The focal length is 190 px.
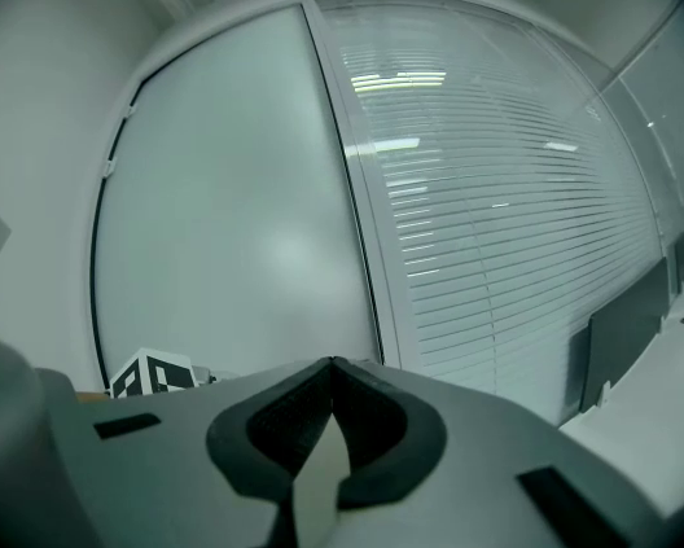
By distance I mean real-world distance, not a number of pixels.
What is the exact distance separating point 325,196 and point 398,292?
0.21m

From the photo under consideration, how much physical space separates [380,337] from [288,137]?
1.397ft

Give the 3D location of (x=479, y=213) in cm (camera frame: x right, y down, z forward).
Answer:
(24.9, -10.6, 30.1)

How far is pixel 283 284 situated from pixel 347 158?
250mm

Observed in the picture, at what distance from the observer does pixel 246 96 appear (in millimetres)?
365

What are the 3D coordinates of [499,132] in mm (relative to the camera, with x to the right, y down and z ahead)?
(351, -303, 301)

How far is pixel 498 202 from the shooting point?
0.30 meters

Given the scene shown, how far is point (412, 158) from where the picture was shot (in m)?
0.31

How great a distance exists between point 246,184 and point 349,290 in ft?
0.97

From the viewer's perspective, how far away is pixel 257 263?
13.41 inches

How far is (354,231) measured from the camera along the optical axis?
0.33m

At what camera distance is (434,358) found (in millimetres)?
296

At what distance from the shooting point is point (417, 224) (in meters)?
0.31

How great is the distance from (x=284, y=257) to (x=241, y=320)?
0.15 meters

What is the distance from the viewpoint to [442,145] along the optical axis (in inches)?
12.19

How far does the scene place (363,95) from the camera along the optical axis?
32.2 cm

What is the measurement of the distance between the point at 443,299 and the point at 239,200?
42.4cm

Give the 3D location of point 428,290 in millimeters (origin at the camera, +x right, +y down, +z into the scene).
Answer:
(138, 28, 302)
